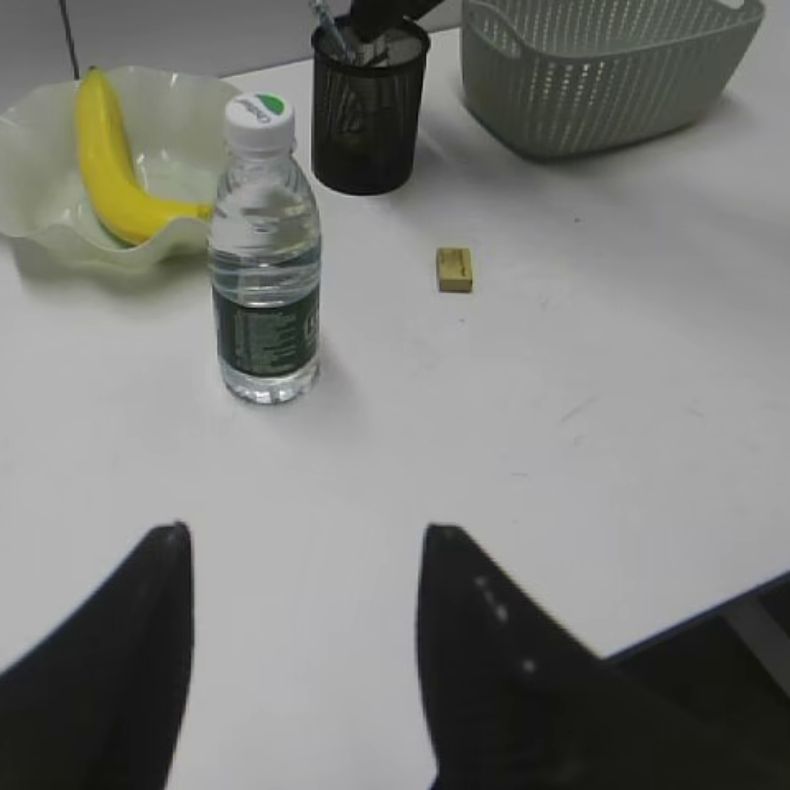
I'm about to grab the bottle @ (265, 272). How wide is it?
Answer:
That'd be about 6 centimetres.
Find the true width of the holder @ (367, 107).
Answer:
It measures about 8 centimetres.
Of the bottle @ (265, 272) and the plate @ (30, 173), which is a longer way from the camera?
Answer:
The plate is deeper.
